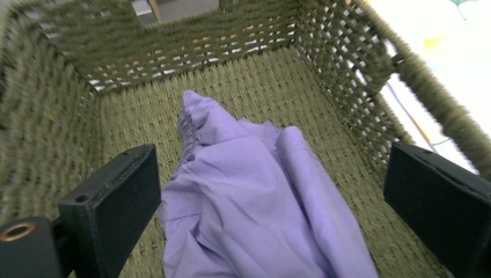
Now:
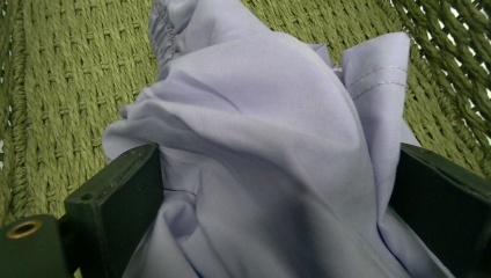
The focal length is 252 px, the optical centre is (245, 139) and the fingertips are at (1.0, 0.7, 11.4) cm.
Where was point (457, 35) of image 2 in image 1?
[362, 118]
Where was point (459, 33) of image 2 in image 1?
[361, 117]
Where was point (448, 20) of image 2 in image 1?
[355, 110]
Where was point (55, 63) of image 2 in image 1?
[120, 143]
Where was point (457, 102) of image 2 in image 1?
[369, 158]
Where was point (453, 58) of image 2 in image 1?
[362, 131]
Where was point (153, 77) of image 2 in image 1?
[180, 149]
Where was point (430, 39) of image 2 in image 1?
[350, 119]
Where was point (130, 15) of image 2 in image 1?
[164, 110]
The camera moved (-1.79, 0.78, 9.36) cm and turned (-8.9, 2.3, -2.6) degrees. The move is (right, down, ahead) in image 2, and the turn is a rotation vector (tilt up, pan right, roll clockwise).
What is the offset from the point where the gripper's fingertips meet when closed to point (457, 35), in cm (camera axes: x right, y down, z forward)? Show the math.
Same point in image 1: (362, 118)
Lens distortion: small
Corrected for the turn = (362, 118) rotated by (8.9, -2.3, 2.6) degrees = (354, 84)
Disparity in x = 354 - 457 = -103 px
Pixels from centre = 354 - 245 = 109 px
Depth = (focal length * move right - pixels from centre * move ahead) / disparity = (252 * (-1.79) - 109 * 9.36) / (-103) = (-451.08 - 1020.24) / (-103) = -1471.32 / (-103) = 14.3 cm
Right of the camera: about 12.2 cm
Down from the camera: about -6.0 cm
Offset = (right, down, depth) - fingertips = (12.2, -6.0, 14.3) - (1.0, 0.7, 11.4) = (11.2, -6.7, 2.9) cm
Between the fingers? no
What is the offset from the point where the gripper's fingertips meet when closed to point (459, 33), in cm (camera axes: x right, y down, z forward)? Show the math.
Same point in image 1: (361, 117)
Lens distortion: small
Corrected for the turn = (361, 117) rotated by (8.9, -2.3, 2.6) degrees = (353, 83)
Disparity in x = 353 - 459 = -106 px
Pixels from centre = 353 - 245 = 108 px
Depth = (focal length * move right - pixels from centre * move ahead) / disparity = (252 * (-1.79) - 108 * 9.36) / (-106) = (-451.08 - 1010.88) / (-106) = -1461.96 / (-106) = 13.8 cm
Right of the camera = (x - centre x) * depth / focal length = (459 - 245) * 13.8 / 252 = 11.7 cm
Down from the camera = (y - centre y) * depth / focal length = (33 - 139) * 13.8 / 252 = -5.8 cm
Offset = (right, down, depth) - fingertips = (11.7, -5.8, 13.8) - (1.0, 0.7, 11.4) = (10.7, -6.5, 2.4) cm
Between the fingers? no
